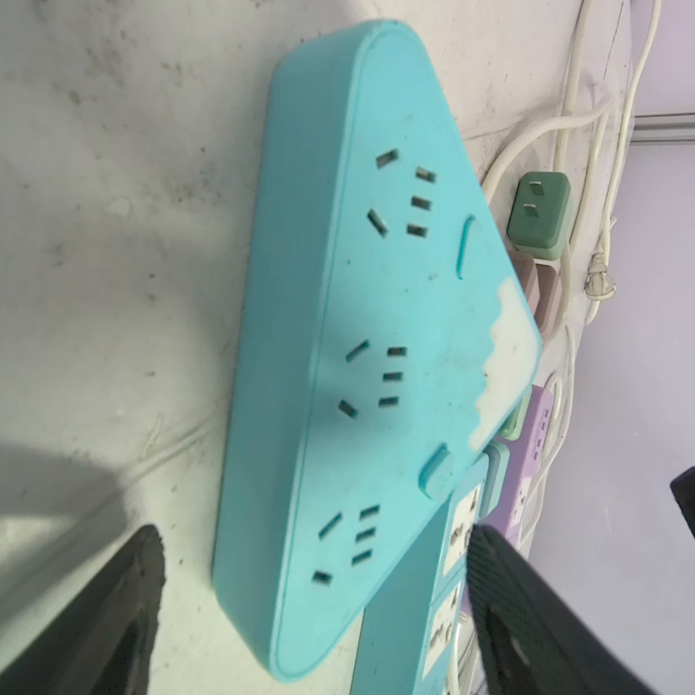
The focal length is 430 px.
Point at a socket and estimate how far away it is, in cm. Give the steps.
Pixel: (390, 340)
Opposite edges: (357, 615), (425, 51)
Apparent size = sqrt((425 - 357)**2 + (615 - 51)**2) = 568 px
Physical size ~ 13.9 cm
Depth = focal length * physical size / apparent size = 430 * 13.9 / 568 = 10.5 cm
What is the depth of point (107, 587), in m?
0.07
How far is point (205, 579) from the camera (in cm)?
12.2
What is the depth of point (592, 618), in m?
0.64
